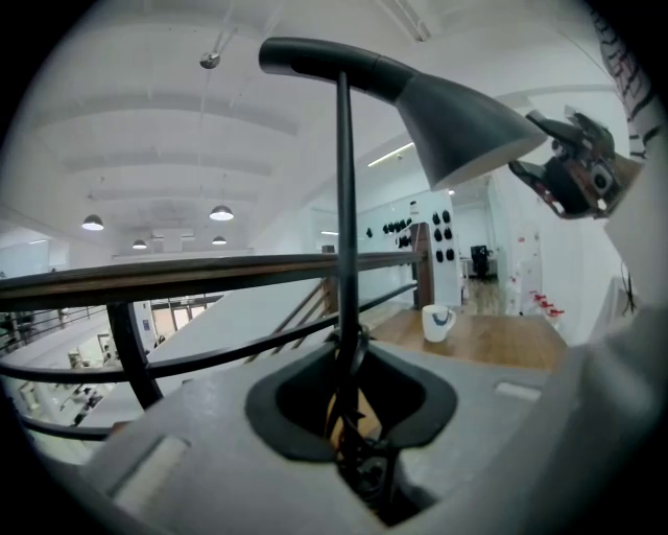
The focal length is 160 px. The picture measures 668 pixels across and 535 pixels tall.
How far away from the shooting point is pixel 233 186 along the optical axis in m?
3.928

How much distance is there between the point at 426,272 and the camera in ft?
4.654

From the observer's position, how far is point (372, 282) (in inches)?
172.84

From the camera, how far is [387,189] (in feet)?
12.491

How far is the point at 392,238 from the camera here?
3972 mm

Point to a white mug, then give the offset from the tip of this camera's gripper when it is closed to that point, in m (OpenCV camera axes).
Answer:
(436,322), offset (0.294, 0.121, 0.319)

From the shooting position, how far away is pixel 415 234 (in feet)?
4.772

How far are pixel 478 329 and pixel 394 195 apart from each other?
155.53 inches

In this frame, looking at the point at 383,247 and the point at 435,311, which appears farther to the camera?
the point at 383,247

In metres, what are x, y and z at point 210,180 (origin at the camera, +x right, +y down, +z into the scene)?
(-3.590, -2.391, 3.335)

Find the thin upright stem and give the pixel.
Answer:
(344, 209)

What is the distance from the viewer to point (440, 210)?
9.854 feet

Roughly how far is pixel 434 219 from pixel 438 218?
9.5 centimetres

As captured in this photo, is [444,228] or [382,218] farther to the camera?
[382,218]

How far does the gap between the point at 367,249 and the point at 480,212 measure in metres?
3.937

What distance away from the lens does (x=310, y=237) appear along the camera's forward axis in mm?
3691

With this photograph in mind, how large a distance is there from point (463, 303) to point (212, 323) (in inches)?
173.82

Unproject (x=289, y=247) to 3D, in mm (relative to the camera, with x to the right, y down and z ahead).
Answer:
(-1230, -470, 3777)

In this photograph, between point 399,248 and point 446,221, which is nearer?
point 446,221
